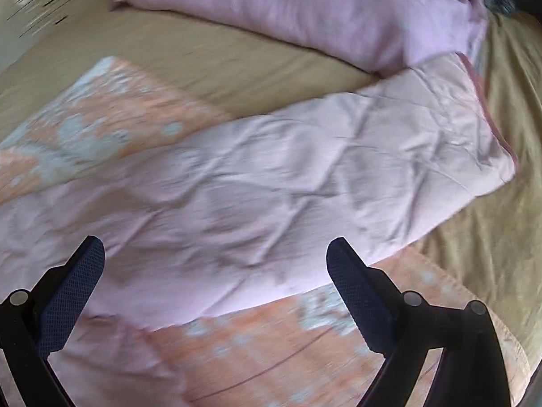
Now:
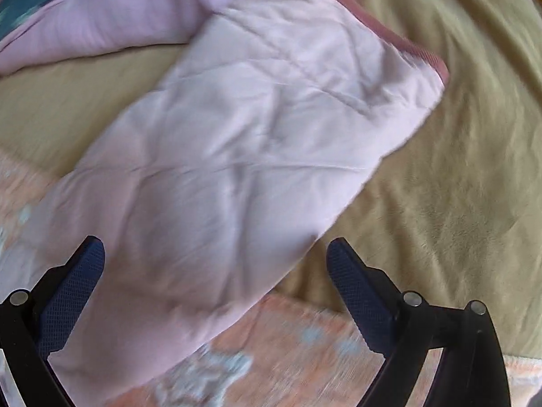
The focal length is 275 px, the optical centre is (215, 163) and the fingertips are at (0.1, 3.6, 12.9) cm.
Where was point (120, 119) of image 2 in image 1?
[327, 98]
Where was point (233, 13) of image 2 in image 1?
[423, 75]
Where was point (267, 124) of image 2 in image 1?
[434, 148]
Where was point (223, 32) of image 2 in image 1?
[415, 83]
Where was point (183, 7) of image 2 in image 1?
[386, 50]
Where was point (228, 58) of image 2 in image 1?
[416, 100]
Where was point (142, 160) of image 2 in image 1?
[349, 134]
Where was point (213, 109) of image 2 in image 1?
[407, 124]
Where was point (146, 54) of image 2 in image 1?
[332, 63]
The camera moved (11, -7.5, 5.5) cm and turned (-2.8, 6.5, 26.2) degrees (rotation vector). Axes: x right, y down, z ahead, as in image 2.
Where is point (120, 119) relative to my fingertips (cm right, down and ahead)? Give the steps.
Same point in image 1: (327, 98)
Lens distortion: too large to triangulate
Estimated depth ≈ 17.2 cm
Right of the camera ≈ -6.3 cm
Down from the camera ≈ -2.9 cm
Offset = (right, down, depth) − fingertips = (-6.3, -2.9, 17.2) − (0.1, 3.6, 12.9) = (-6.4, -6.5, 4.3) cm
Between the fingers? no
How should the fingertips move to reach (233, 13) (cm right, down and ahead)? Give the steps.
Same point in image 1: (423, 75)
Lens distortion: too large to triangulate
Estimated depth ≈ 15.8 cm
Right of the camera ≈ 1.1 cm
Down from the camera ≈ -9.6 cm
Offset = (right, down, depth) − fingertips = (1.1, -9.6, 15.8) − (0.1, 3.6, 12.9) = (1.0, -13.2, 2.9) cm
Between the fingers? no
